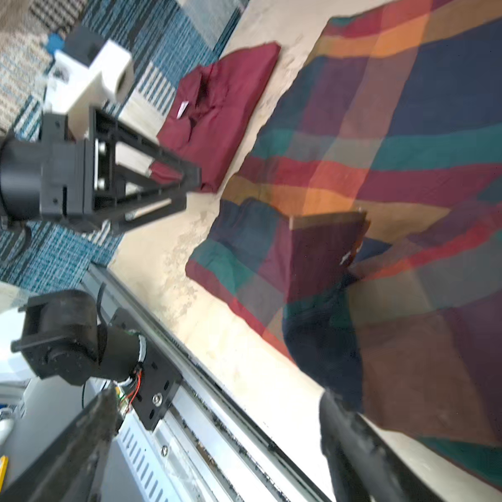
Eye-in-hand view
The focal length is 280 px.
Q: Give the end-effector-frame move to the plaid cloth located at [472, 182], all three parts. I need it in cm.
A: 19 centimetres right, 3 centimetres up, 15 centimetres forward
